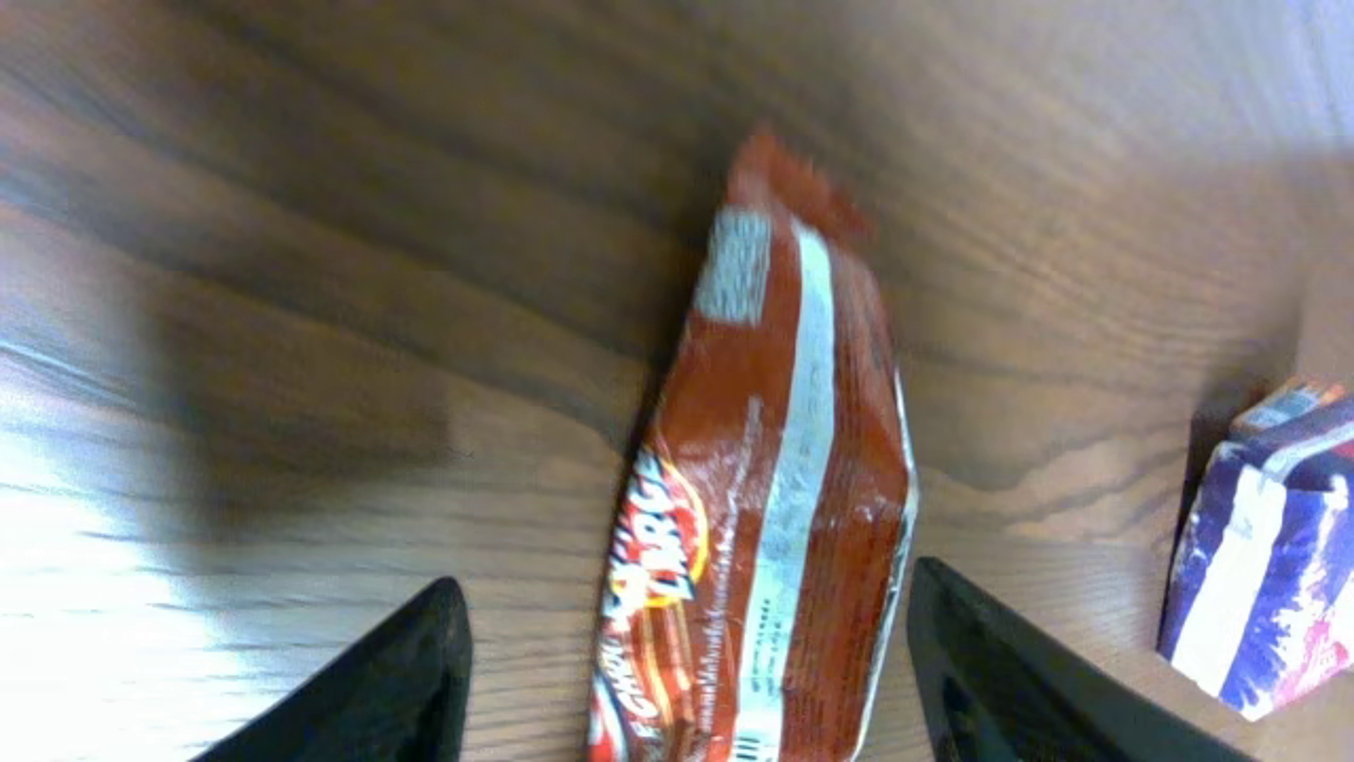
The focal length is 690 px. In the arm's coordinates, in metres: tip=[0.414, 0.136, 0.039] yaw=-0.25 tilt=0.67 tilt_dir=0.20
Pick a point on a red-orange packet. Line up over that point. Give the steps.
Red-orange packet: at (769, 506)
Where the gripper would land: (533, 529)
Offset right in the picture: about 0.031 m
Offset up in the picture: about 0.007 m
Picture right, in the arm's axes = (cos(yaw), sin(yaw)) = (cos(-0.25), sin(-0.25)) = (0.969, -0.247)
Picture up, in the arm's axes = (-sin(yaw), cos(yaw)) = (0.247, 0.969)
Move = offset right * picture right + offset up * picture up = 0.031 * (0.969, -0.247) + 0.007 * (0.247, 0.969) = (0.032, -0.001) m
Goal = tip + move = (0.414, 0.136) + (0.032, -0.001) = (0.446, 0.135) m
Distance to move = sqrt(0.032^2 + (-0.001)^2) = 0.032 m
Lined up before the move (within 0.02 m)? 0.032 >= 0.02, so no
